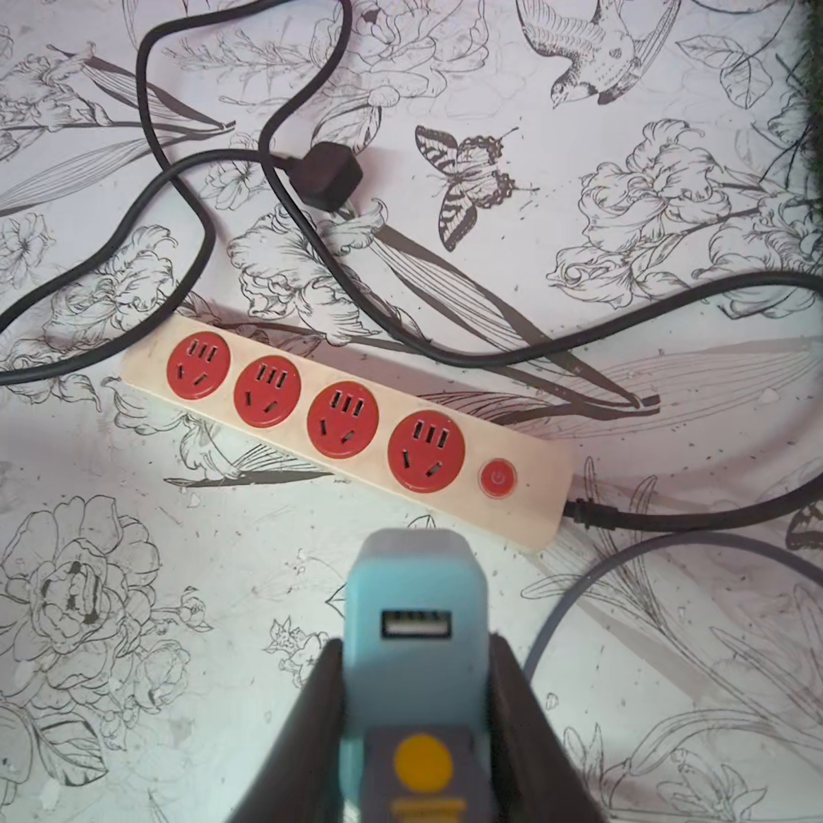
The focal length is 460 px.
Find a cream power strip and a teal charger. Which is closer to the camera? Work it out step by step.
Cream power strip: at (491, 475), depth ~ 21.2 cm
Teal charger: at (418, 590), depth ~ 8.1 cm
Depths: 8.1 < 21.2
Answer: teal charger
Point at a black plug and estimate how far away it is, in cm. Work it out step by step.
Location: (326, 173)
Endpoints: (302, 200), (351, 151)
Apparent span = sqrt((351 - 302)**2 + (200 - 151)**2) = 69 px
Physical span ~ 3.9 cm
Distance = focal length * physical span / apparent span = 460 * 3.9 / 69 = 26.0 cm
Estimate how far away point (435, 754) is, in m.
0.07
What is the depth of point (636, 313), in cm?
24.8
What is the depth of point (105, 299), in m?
0.32
